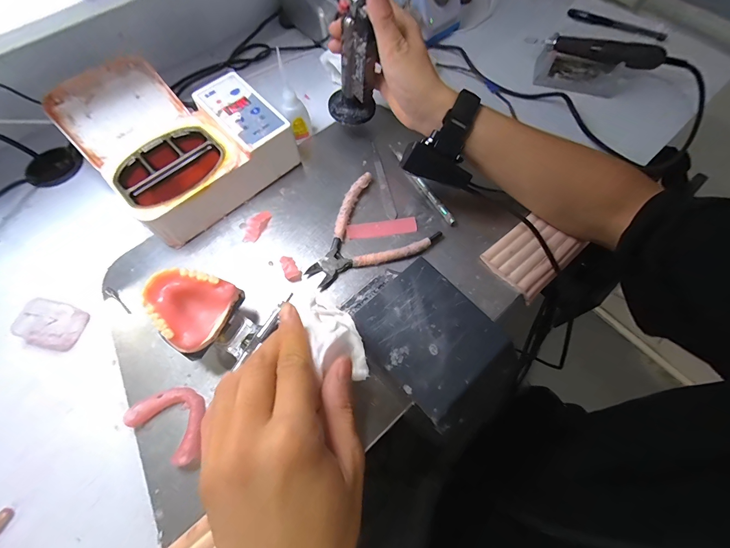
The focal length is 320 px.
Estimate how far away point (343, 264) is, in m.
0.347
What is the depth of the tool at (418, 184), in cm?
38.8
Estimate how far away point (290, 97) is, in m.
0.369
